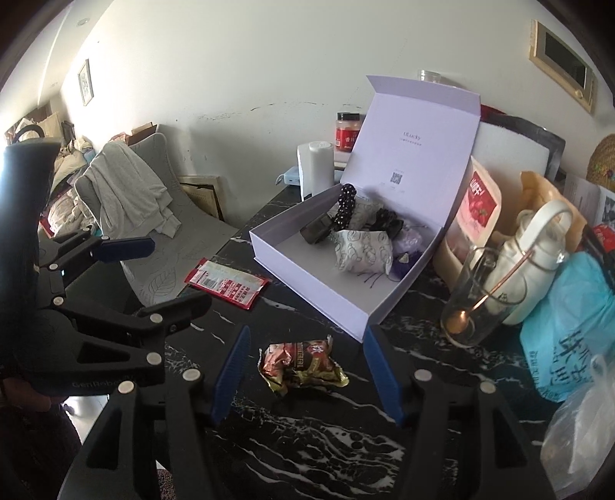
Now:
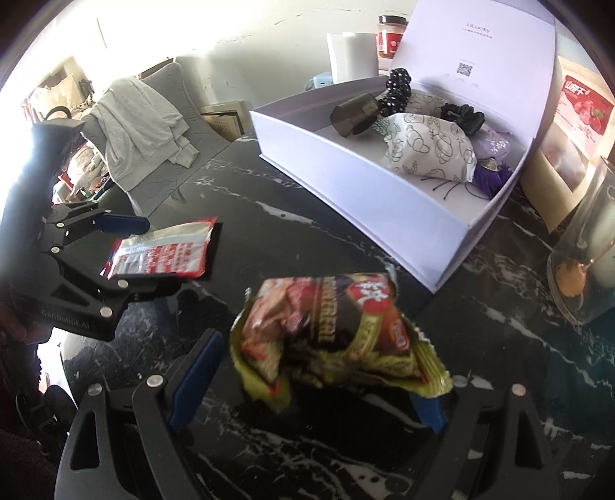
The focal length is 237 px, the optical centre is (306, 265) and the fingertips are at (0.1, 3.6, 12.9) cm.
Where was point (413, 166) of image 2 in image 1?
[352, 268]
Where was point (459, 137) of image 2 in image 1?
[383, 244]
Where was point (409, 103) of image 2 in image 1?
[353, 215]
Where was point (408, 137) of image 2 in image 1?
[348, 252]
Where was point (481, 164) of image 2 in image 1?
[397, 259]
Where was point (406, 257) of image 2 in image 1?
[346, 326]
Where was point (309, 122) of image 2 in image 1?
[287, 232]
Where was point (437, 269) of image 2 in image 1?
[360, 332]
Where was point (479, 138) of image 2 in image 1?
[399, 239]
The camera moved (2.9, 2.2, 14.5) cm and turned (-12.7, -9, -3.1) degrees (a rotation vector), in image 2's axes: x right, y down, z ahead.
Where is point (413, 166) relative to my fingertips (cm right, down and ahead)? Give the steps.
In image 1: (352, 268)
Lens distortion: too large to triangulate
Depth ≈ 17.4 cm
Right of the camera ≈ 9.1 cm
Down from the camera ≈ -8.4 cm
From the fingertips = (right, down, depth) - fingertips = (9.1, -8.4, 17.4) - (0.1, 3.6, 12.9) = (9.0, -12.0, 4.5) cm
Would the fingertips close on that exact spot? no
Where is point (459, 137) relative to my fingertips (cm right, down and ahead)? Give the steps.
In image 1: (383, 244)
Lens distortion: too large to triangulate
Depth ≈ 15.9 cm
Right of the camera ≈ 14.0 cm
Down from the camera ≈ -11.8 cm
From the fingertips = (right, down, depth) - fingertips = (14.0, -11.8, 15.9) - (0.1, 3.6, 12.9) = (13.9, -15.4, 3.0) cm
Would the fingertips close on that exact spot? no
